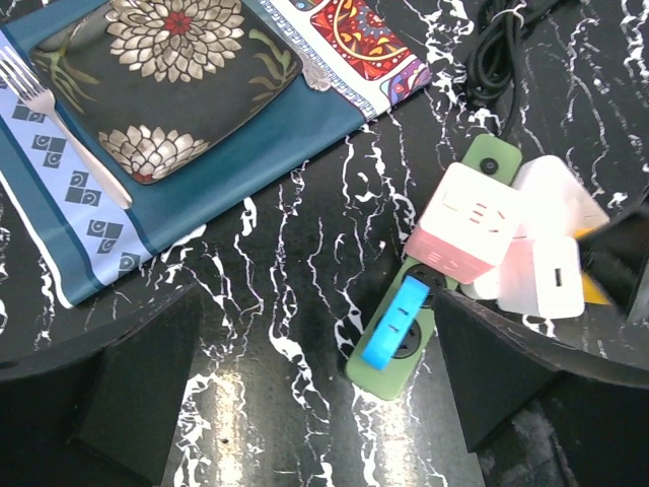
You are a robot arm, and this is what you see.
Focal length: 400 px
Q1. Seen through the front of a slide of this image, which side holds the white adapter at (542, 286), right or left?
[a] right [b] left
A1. [a]

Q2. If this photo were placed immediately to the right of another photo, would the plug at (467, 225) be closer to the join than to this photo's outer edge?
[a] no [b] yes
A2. [a]

